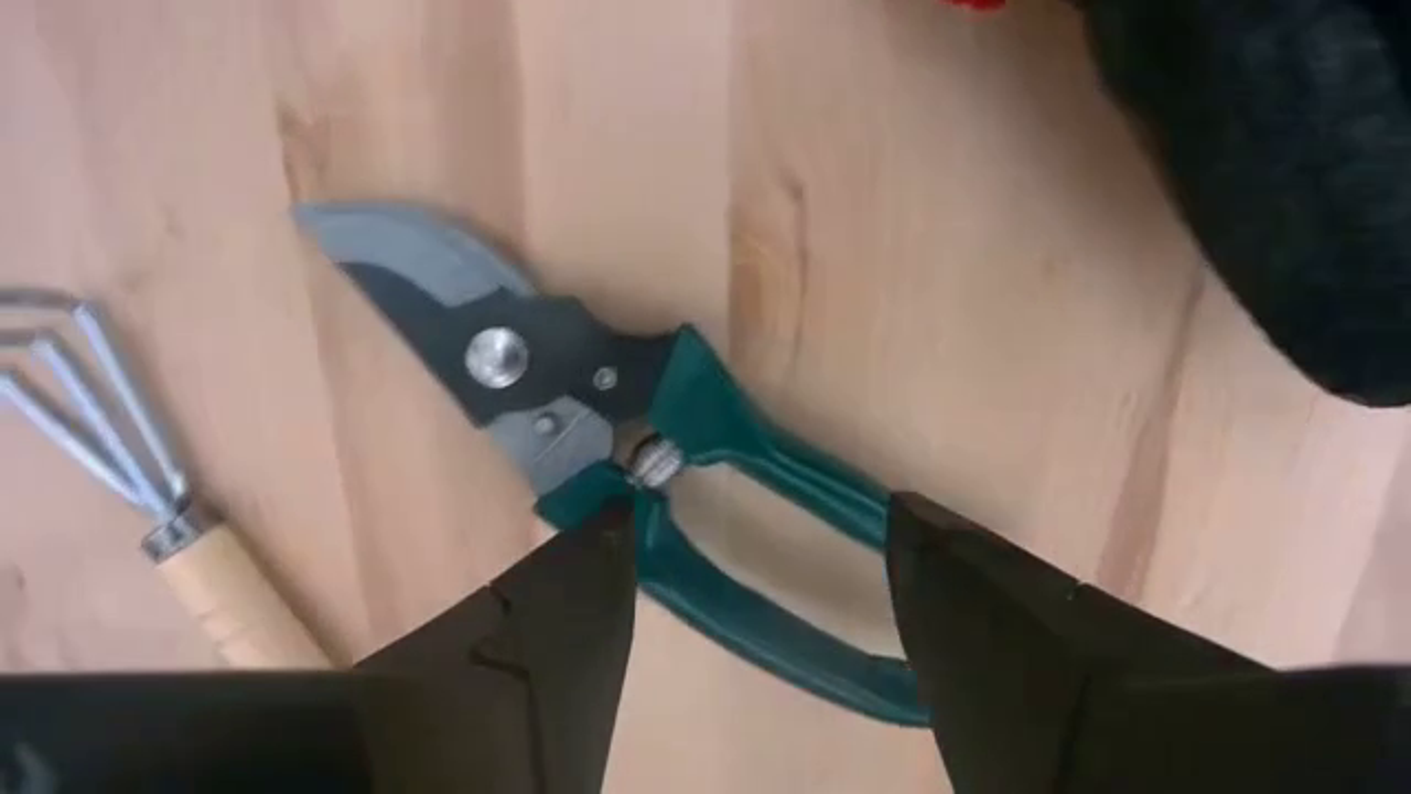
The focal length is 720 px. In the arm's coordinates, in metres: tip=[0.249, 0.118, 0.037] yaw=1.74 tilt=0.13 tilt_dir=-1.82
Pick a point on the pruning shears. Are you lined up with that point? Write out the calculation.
Pruning shears: at (642, 473)
Spot straight below the gripper: (773, 442)
Offset right in the image ≈ -0.026 m
Offset up in the image ≈ -0.007 m
Image right, in the arm's axes = (cos(yaw), sin(yaw)) = (cos(1.74), sin(1.74)) = (-0.168, 0.986)
Image up, in the arm's axes = (-sin(yaw), cos(yaw)) = (-0.986, -0.168)
Move = offset right × image right + offset up × image up = -0.026 × (-0.168, 0.986) + (-0.007) × (-0.986, -0.168) = (0.011, -0.024) m
Goal = tip + move = (0.249, 0.118) + (0.011, -0.024) = (0.260, 0.094) m
Length of the move = √(0.011² + (-0.024)²) = 0.026 m
Lined up (within 0.02 m)? 0.026 ≥ 0.02, so no
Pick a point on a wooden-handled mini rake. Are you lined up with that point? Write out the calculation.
Wooden-handled mini rake: at (133, 473)
Spot straight below the gripper: (773, 442)
Offset right in the image ≈ -0.151 m
Offset up in the image ≈ -0.017 m
Image right, in the arm's axes = (cos(yaw), sin(yaw)) = (cos(1.74), sin(1.74)) = (-0.168, 0.986)
Image up, in the arm's axes = (-sin(yaw), cos(yaw)) = (-0.986, -0.168)
Move = offset right × image right + offset up × image up = -0.151 × (-0.168, 0.986) + (-0.017) × (-0.986, -0.168) = (0.042, -0.146) m
Goal = tip + move = (0.249, 0.118) + (0.042, -0.146) = (0.291, -0.028) m
Length of the move = √(0.042² + (-0.146)²) = 0.152 m
Lined up (within 0.02 m)? 0.152 ≥ 0.02, so no
